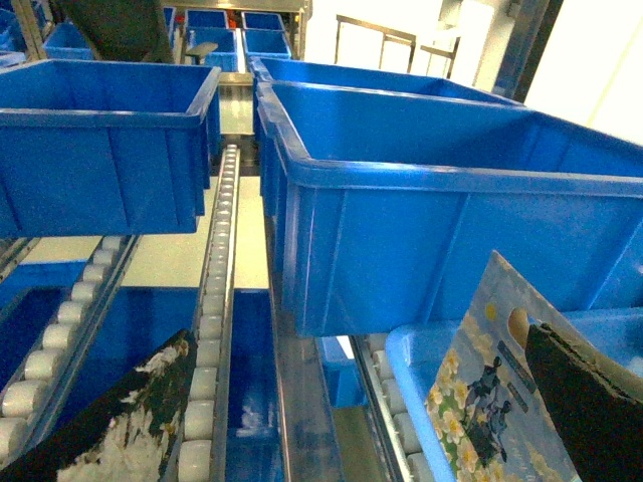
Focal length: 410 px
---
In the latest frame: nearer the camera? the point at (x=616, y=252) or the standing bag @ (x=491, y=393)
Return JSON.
{"result": "standing bag @ (x=491, y=393)"}
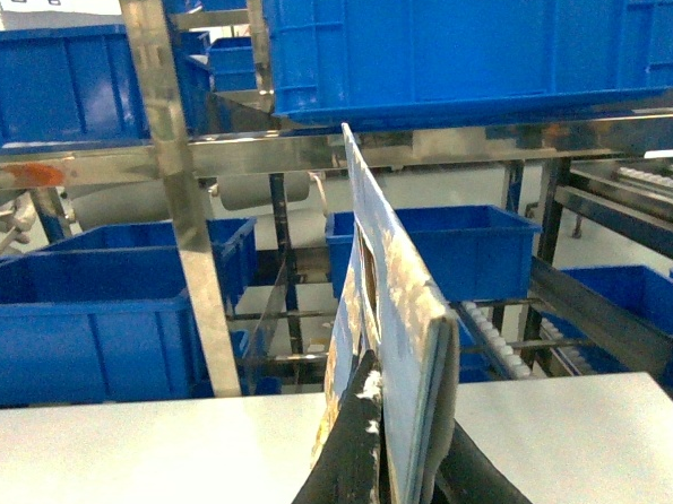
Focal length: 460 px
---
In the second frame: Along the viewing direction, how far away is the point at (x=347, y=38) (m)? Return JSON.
{"result_m": 0.429}
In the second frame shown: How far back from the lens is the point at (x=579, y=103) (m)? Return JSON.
{"result_m": 0.471}
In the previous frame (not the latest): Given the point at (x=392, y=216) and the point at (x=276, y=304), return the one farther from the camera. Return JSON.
{"result": "point at (x=276, y=304)"}
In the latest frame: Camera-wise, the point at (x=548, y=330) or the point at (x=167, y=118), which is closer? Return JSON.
{"result": "point at (x=167, y=118)"}
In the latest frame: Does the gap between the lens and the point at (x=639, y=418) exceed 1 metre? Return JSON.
{"result": false}
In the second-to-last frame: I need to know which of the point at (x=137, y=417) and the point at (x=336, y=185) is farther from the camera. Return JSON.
{"result": "point at (x=336, y=185)"}
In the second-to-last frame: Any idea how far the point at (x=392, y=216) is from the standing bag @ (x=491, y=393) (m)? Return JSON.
{"result_m": 0.140}
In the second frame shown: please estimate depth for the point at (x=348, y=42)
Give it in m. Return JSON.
{"result_m": 0.431}
